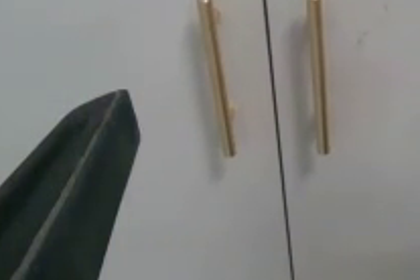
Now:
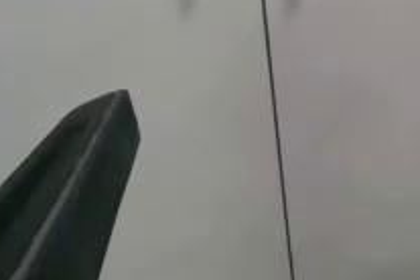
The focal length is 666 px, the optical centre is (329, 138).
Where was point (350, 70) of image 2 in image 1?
[354, 216]
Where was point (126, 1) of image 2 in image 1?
[165, 167]
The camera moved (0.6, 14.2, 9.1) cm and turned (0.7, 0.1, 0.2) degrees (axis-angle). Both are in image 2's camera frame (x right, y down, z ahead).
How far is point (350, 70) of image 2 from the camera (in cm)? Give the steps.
Match in image 1: (354, 216)
Lens distortion: small
Corrected for the turn = (354, 216) rotated by (-0.7, -0.1, -0.2) degrees = (353, 224)
Shift in y = 224 − 70 = 154 px
Pixels from centre = 224 − 138 = 86 px
Depth = (focal length × move down − pixels from centre × move ahead) ÷ shift = (666 × 14.2 − 86 × 9.1) ÷ 154 = (9457.2 − 782.6) ÷ 154 = 8674.6 ÷ 154 = 56.3 cm
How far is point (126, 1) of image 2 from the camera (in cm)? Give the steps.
Match in image 1: (165, 167)
Lens distortion: small
Corrected for the turn = (165, 167) rotated by (-0.7, -0.1, -0.2) degrees = (164, 176)
Shift in y = 176 − 1 = 175 px
Pixels from centre = 176 − 138 = 38 px
Depth = (focal length × move down − pixels from centre × move ahead) ÷ shift = (666 × 14.2 − 38 × 9.1) ÷ 175 = (9457.2 − 345.8) ÷ 175 = 9111.4 ÷ 175 = 52.1 cm
